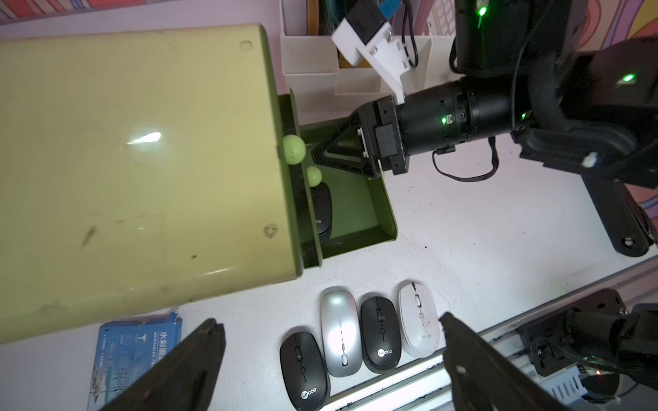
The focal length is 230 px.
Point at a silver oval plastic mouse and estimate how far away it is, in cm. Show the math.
Location: (339, 317)
Edge pixels: (322, 335), (360, 331)
Apparent span = sqrt((360 - 322)^2 + (335 - 331)^2) = 38 px
Real span: about 5.5 cm
Depth = focal length * real span / apparent span = 230 * 5.5 / 38 = 33.3 cm
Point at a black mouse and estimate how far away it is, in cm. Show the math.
Location: (305, 373)
Edge pixels: (283, 376), (325, 366)
Apparent span = sqrt((325 - 283)^2 + (376 - 366)^2) = 43 px
Real span: about 5.9 cm
Depth = focal length * real span / apparent span = 230 * 5.9 / 43 = 31.6 cm
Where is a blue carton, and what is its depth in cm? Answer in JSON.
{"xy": [135, 341], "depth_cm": 31.0}
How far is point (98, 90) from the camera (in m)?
0.152
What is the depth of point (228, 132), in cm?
15.8
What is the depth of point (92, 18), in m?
0.424
